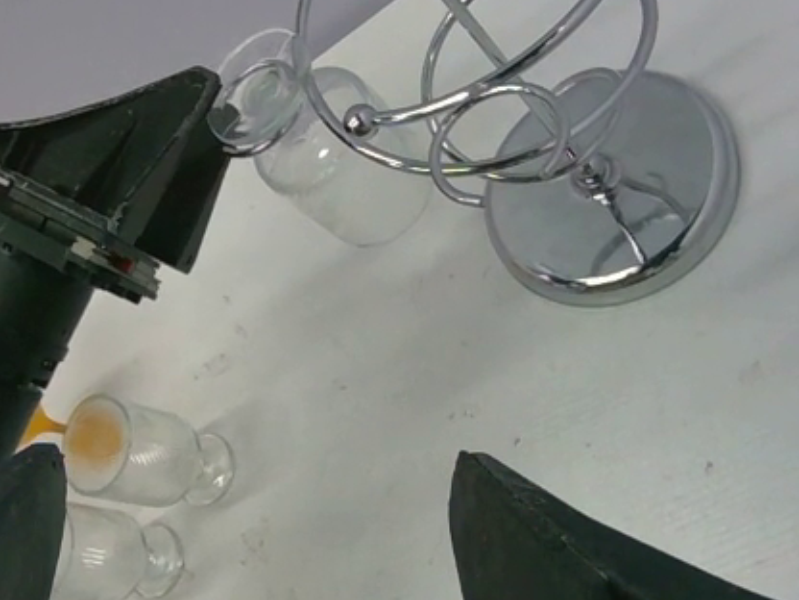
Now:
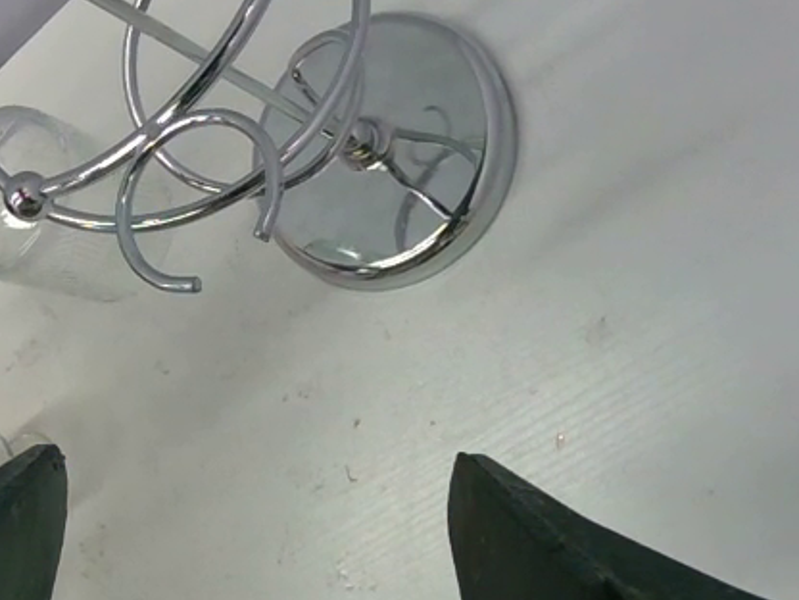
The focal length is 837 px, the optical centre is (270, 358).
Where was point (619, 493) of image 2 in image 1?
[764, 517]
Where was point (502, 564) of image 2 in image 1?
on the gripper
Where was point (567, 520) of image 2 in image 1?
on the gripper
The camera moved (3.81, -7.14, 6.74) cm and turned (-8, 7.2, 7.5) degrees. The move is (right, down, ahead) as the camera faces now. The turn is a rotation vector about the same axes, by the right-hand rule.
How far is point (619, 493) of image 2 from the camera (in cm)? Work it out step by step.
In image 1: (764, 517)
Lens distortion: small
Corrected for the turn = (764, 517) rotated by (8, -7.2, -7.5) degrees = (635, 338)
Disparity in y = 338 - 493 = -155 px
Pixels from centre = 338 - 358 = -20 px
Depth = (focal length × move down - pixels from centre × move ahead) / disparity = (837 × (-7.14) - (-20) × 6.74) / (-155) = (-5976.18 - (-134.8)) / (-155) = -5841.38 / (-155) = 37.7 cm
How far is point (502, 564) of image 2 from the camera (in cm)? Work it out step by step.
In image 1: it moves with the camera, so can't triangulate
Depth ≈ 11.4 cm
